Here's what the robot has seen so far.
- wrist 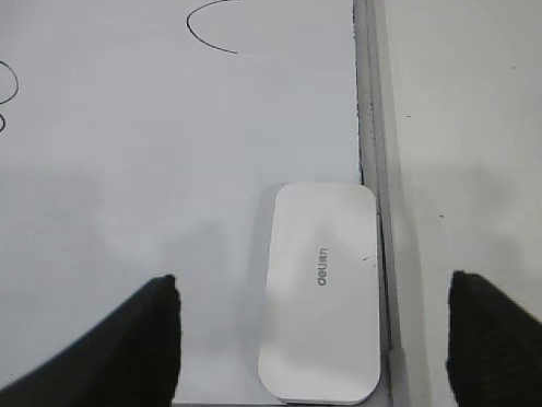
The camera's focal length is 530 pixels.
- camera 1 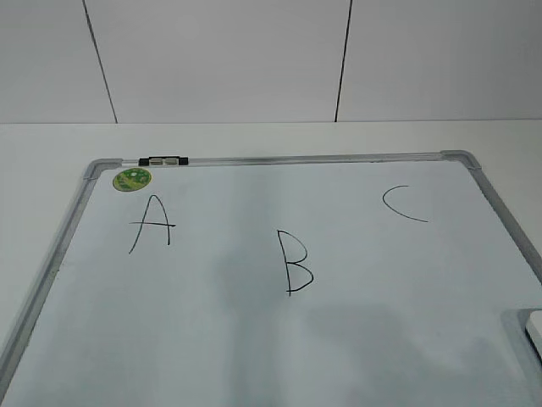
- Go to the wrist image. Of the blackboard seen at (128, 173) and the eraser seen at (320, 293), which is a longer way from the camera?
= blackboard
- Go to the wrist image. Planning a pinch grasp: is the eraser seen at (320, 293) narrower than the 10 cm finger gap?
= Yes
